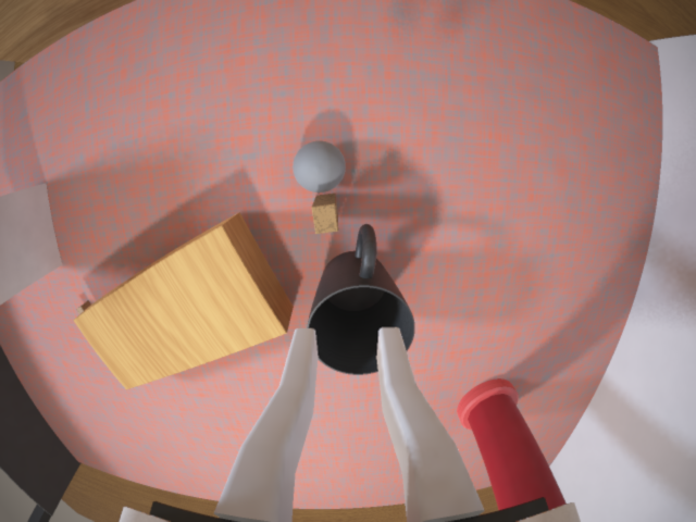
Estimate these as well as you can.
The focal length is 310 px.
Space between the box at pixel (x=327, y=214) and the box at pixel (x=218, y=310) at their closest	65 millimetres
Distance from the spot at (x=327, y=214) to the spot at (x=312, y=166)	38 millimetres
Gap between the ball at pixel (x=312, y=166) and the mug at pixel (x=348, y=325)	38 millimetres
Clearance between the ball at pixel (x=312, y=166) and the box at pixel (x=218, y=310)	65 millimetres
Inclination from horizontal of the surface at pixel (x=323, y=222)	0°
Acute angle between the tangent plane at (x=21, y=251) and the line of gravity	0°
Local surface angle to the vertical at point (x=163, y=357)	90°
